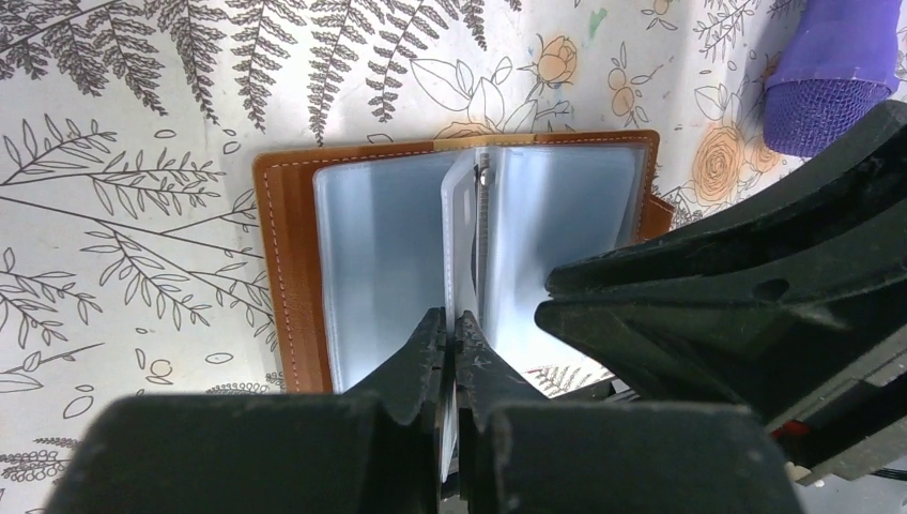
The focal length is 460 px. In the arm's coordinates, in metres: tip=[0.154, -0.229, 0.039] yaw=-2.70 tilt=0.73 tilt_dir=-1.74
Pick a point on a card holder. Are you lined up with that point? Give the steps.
Card holder: pixel (401, 220)
Spot straight below the gripper: (422, 297)
Gap right in the picture ≈ -0.007 m
Gap up in the picture ≈ 0.030 m
Picture right, in the arm's axes = (cos(yaw), sin(yaw)) = (cos(-2.70), sin(-2.70)) = (-0.904, -0.427)
Picture up, in the arm's axes = (-sin(yaw), cos(yaw)) = (0.427, -0.904)
Move = gap right × picture right + gap up × picture up = -0.007 × (-0.904, -0.427) + 0.030 × (0.427, -0.904) = (0.019, -0.024) m
Target = tip + move = (0.154, -0.229) + (0.019, -0.024) = (0.173, -0.253) m
Length of the move = √(0.019² + (-0.024)²) = 0.031 m
Lined up (within 0.02 m)? 0.031 ≥ 0.02, so no
